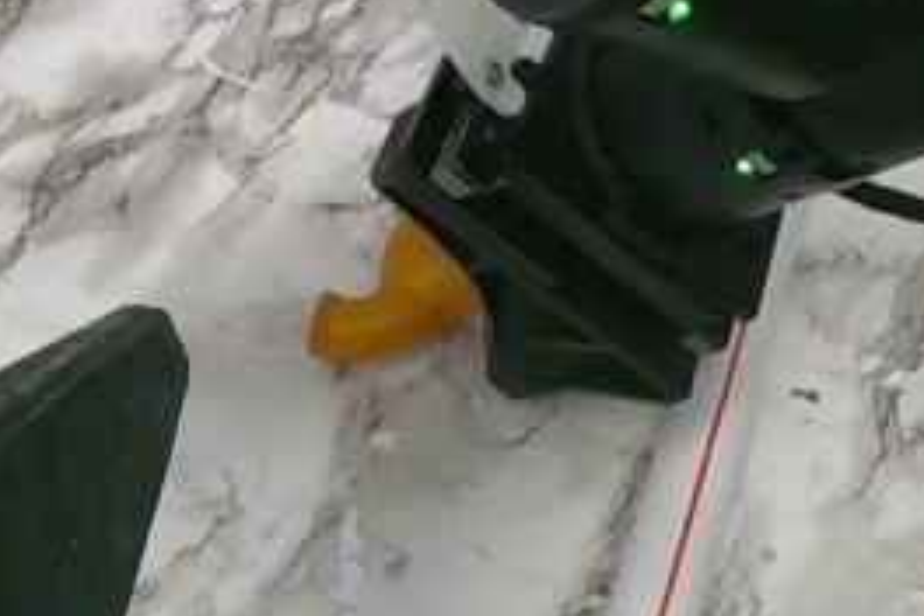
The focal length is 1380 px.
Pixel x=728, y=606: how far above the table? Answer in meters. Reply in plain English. Its height is 0.000 m.
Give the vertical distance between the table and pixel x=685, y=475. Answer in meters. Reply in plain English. It's 0.023 m up.
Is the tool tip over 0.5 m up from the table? nope
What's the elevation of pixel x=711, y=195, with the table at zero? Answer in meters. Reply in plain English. It's 0.140 m up.
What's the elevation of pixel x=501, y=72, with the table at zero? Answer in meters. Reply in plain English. Its height is 0.145 m.
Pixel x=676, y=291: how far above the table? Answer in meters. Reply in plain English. Its height is 0.109 m.
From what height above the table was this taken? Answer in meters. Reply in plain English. It's 0.396 m up.
